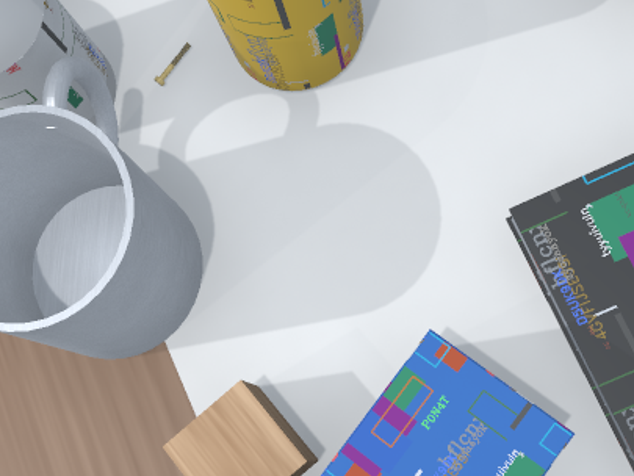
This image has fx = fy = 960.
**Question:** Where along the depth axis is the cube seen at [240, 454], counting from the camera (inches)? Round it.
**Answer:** 16 inches.

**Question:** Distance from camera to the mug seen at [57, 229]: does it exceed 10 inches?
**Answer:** Yes.

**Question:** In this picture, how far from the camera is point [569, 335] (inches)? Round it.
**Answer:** 17 inches.

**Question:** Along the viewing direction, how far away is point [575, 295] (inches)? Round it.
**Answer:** 16 inches.

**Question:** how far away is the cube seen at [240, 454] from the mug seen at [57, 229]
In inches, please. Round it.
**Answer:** 6 inches.

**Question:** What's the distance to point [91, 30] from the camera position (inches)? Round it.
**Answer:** 19 inches.

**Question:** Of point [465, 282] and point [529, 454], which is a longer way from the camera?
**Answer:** Point [465, 282].

